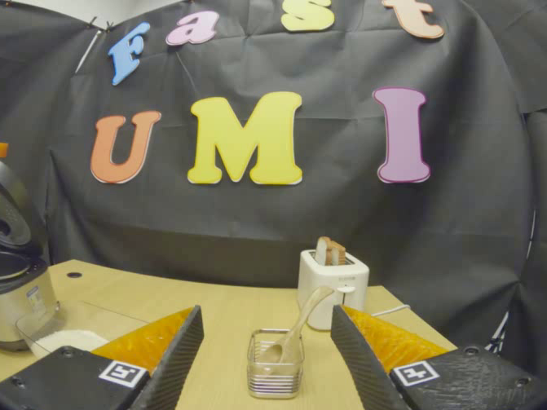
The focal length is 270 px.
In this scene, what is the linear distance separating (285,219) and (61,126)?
1.105 metres

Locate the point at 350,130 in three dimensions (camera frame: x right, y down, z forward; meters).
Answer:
(0.214, -0.235, 0.699)

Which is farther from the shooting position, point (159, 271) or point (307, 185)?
point (159, 271)

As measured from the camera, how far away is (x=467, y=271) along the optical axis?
607 mm

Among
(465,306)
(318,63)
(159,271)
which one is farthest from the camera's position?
(159,271)

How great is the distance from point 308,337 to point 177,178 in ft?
2.153

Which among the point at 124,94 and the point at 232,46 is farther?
the point at 124,94

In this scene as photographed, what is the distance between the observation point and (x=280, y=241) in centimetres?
75.3

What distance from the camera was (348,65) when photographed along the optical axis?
2.327 feet

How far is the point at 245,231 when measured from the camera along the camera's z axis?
0.769 m

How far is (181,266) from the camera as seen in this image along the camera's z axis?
2.670 feet

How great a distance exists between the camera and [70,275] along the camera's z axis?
687 mm

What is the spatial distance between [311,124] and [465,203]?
51.9cm

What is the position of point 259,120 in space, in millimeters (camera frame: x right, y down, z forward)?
(-39, -289, 765)

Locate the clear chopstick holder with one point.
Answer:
(275,367)

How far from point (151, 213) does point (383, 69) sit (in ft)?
2.984

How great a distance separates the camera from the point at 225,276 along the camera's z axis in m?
0.796

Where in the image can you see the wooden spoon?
[301, 318]

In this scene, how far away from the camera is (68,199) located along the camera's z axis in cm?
89.0

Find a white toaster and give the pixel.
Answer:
[336,281]
